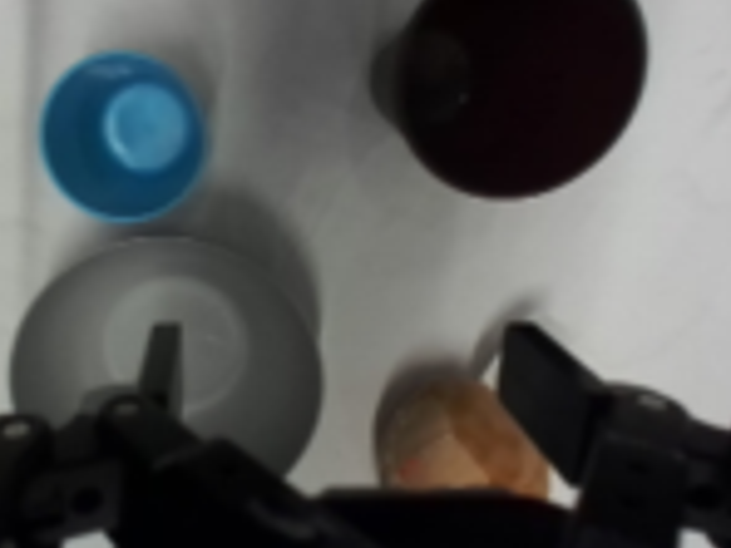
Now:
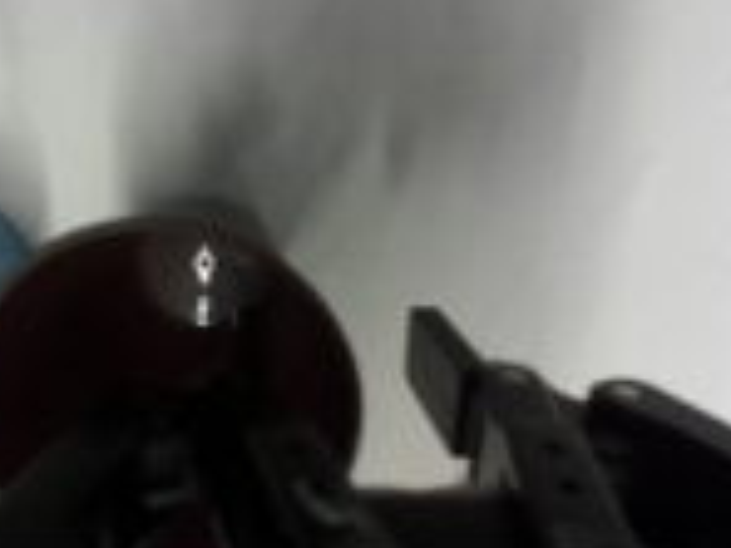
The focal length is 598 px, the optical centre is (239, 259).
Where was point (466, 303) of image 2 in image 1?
hidden
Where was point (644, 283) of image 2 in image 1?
[632, 184]
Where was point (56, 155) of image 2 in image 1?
[233, 53]
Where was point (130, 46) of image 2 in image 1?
out of view
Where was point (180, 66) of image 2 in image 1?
out of view
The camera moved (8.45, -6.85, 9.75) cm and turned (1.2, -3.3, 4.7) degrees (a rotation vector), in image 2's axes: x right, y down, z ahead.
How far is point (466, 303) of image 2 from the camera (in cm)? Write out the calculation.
Match in image 1: hidden, so can't triangulate
Estimated depth ≈ 25.7 cm
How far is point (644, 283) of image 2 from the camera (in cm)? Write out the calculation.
Match in image 1: (632, 184)
Lens distortion: small
With the camera's turn undone = (632, 184) rotated by (-1.2, 3.3, -4.7) degrees = (675, 159)
Parallax in y = 159 − 283 = -124 px
Pixels from centre = 159 − 259 = -100 px
Depth = (focal length × move down − pixels from centre × move ahead) / parallax = (598 × (-6.85) − (-100) × 9.75) / (-124) = (-4096.3 − (-975)) / (-124) = -3121.3 / (-124) = 25.2 cm
